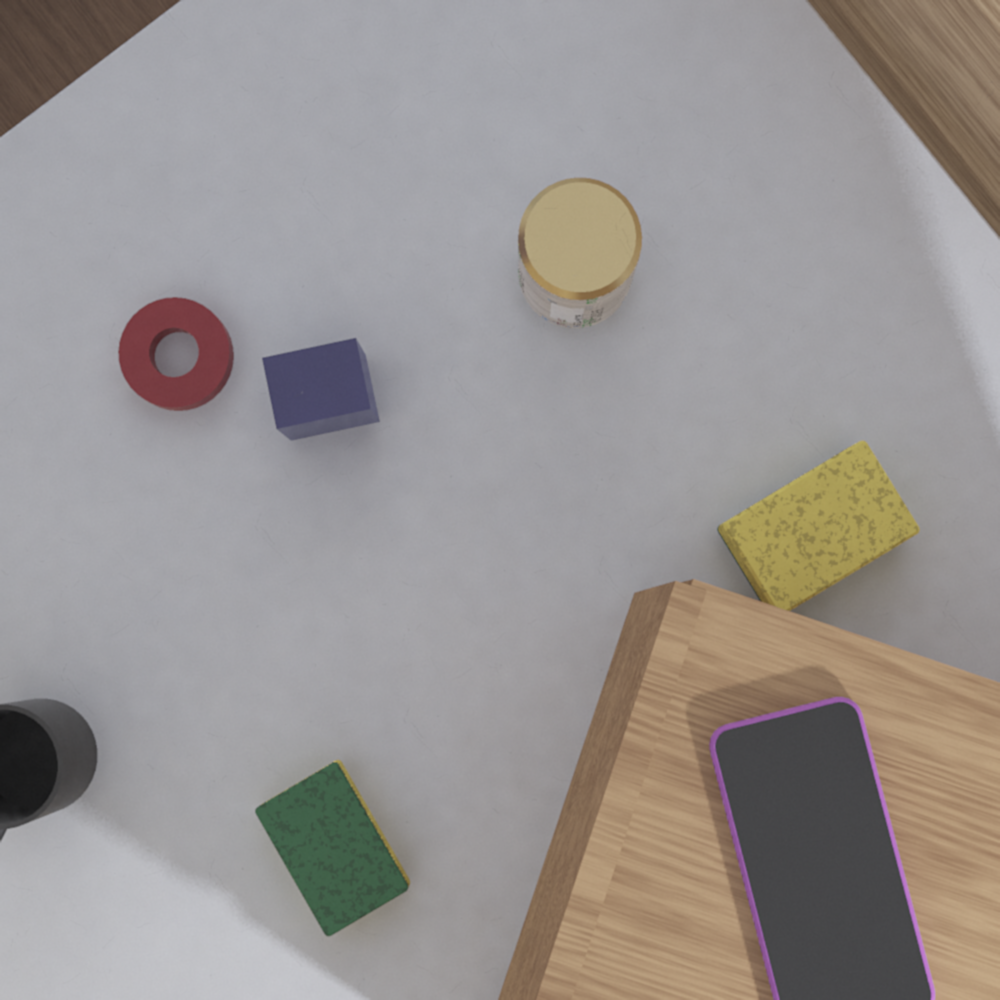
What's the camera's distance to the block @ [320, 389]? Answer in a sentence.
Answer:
I'd say 1110 mm.
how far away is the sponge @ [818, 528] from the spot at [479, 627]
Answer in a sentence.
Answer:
That's roughly 225 mm.
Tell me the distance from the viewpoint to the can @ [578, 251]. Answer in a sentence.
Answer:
I'd say 1074 mm.
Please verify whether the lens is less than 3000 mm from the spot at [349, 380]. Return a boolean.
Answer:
True
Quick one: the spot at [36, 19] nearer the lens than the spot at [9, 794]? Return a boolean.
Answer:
False
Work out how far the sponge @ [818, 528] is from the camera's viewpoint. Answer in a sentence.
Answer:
I'd say 1130 mm.
